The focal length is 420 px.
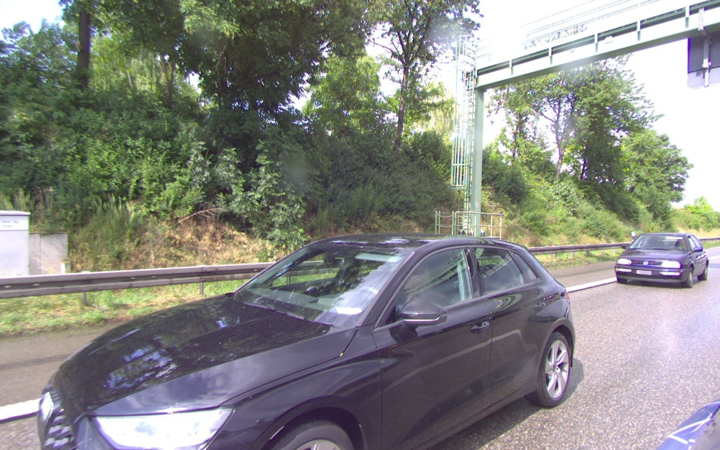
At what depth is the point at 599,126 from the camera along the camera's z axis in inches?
1374

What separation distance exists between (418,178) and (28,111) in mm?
15787

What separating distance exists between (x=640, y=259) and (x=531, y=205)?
15.9 m

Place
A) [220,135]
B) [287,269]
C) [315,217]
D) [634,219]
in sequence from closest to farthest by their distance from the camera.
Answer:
[287,269], [220,135], [315,217], [634,219]

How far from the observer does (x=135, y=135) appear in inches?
489

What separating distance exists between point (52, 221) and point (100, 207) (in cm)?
117

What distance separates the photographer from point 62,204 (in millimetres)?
9747

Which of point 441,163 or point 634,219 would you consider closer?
point 441,163

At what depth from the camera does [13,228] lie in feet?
24.3

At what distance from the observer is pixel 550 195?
1175 inches

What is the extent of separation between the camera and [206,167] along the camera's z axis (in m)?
13.0

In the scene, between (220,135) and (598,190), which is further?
(598,190)

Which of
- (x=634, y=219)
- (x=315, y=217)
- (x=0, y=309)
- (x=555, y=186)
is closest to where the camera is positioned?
(x=0, y=309)

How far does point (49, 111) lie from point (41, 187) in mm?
2358

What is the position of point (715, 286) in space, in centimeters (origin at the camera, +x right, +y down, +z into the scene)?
(919, 153, 1139)

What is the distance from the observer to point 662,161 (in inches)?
1952

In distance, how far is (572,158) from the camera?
47.3m

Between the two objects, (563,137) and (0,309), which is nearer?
(0,309)

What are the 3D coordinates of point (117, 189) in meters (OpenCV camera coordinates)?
(-6.36, -0.89, 10.81)

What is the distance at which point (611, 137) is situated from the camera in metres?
35.8

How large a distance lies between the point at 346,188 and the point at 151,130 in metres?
7.73

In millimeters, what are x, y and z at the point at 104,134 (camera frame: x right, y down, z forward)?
(-7056, -2407, 11395)

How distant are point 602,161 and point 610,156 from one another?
0.81 metres
